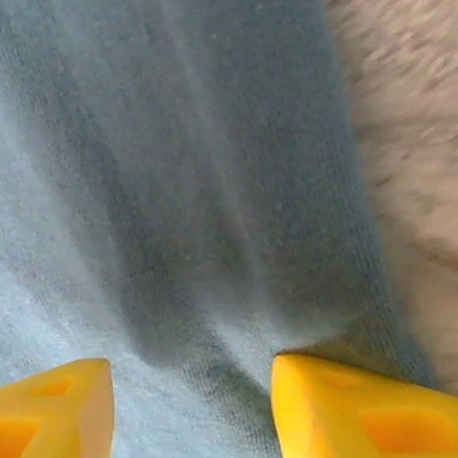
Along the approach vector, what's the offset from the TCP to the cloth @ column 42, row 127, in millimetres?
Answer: 16
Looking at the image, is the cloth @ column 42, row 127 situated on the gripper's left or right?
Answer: left
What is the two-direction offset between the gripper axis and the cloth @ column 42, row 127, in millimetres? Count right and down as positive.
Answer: (-25, -39)
